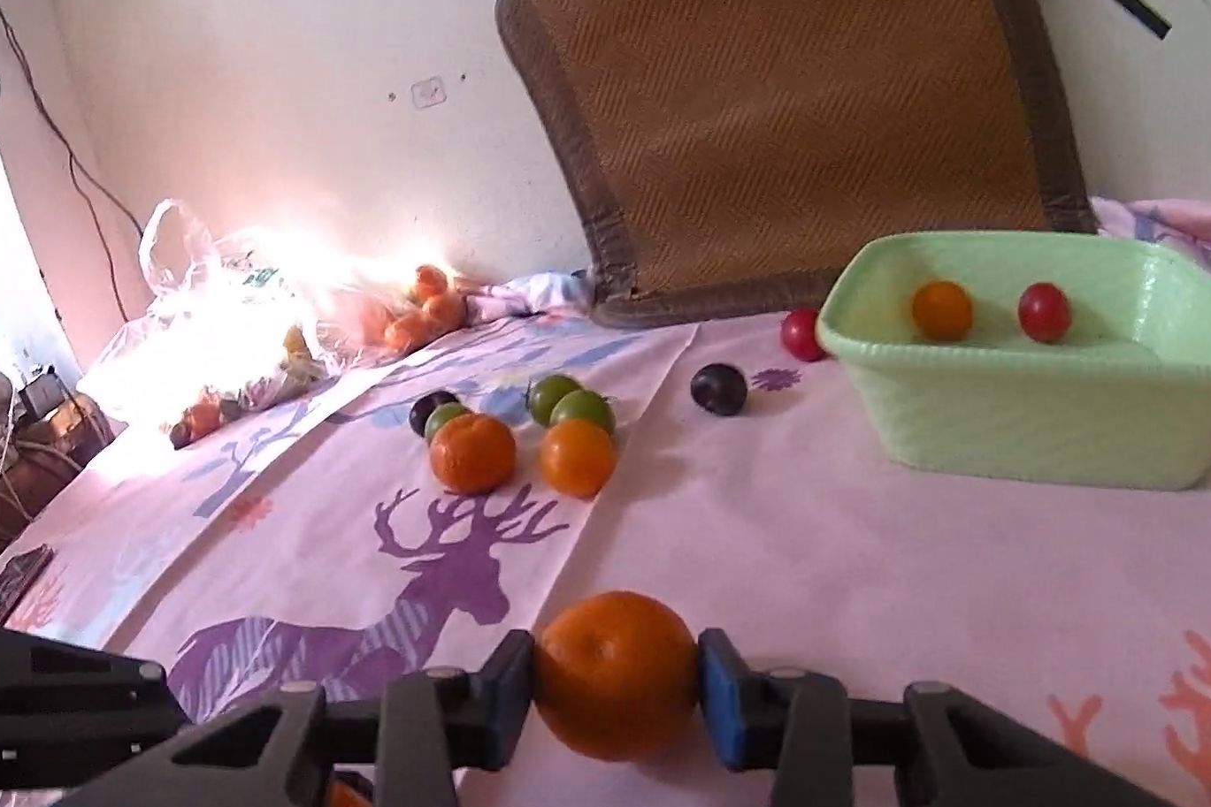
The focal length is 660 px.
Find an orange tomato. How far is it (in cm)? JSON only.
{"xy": [575, 454], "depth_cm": 24.7}
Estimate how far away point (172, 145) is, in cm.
57.3
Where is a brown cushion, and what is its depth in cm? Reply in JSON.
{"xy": [757, 99], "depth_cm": 38.9}
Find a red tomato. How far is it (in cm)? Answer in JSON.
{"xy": [1042, 303], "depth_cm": 25.2}
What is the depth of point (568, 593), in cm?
21.1
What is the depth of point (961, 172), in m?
0.364
